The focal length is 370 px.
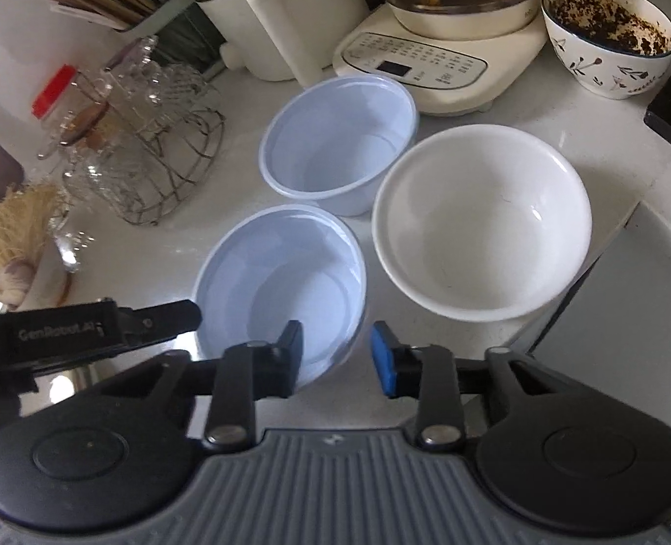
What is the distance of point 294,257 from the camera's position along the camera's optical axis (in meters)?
0.233

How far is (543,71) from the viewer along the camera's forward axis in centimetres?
24.2

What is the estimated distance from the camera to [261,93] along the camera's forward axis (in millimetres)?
373

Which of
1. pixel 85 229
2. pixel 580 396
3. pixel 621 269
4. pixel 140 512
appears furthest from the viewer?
pixel 85 229

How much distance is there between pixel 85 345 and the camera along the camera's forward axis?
116 millimetres

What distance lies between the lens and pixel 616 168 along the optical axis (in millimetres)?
194

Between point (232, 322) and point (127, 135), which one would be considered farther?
point (127, 135)

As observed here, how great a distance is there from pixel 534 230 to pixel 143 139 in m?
0.339

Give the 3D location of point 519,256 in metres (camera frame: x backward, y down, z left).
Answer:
(-0.198, -0.008, -0.110)

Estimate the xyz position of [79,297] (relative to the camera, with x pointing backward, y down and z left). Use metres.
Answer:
(-0.366, 0.037, 0.313)

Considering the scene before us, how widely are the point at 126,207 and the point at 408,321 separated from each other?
353 mm

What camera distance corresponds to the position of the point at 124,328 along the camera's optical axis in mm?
139

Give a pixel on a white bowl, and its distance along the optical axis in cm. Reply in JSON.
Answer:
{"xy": [482, 223], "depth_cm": 21.4}

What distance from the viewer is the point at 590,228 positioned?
146 mm

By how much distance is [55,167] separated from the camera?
1.575 feet

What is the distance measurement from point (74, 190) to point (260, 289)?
10.80 inches

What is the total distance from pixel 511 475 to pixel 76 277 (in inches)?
19.54

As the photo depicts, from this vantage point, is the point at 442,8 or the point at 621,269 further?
the point at 442,8
